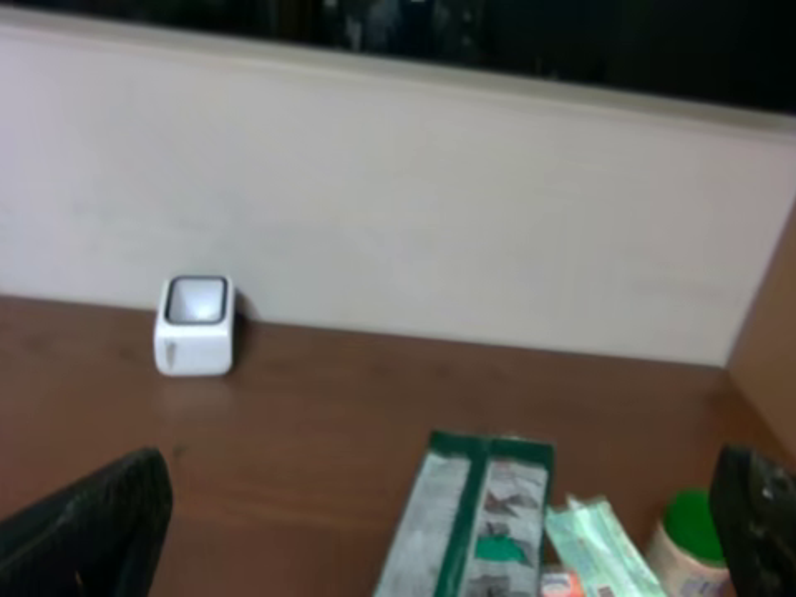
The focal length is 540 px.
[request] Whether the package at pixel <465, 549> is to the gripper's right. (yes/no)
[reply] yes
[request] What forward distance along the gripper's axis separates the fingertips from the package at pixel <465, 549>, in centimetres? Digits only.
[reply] 25.9
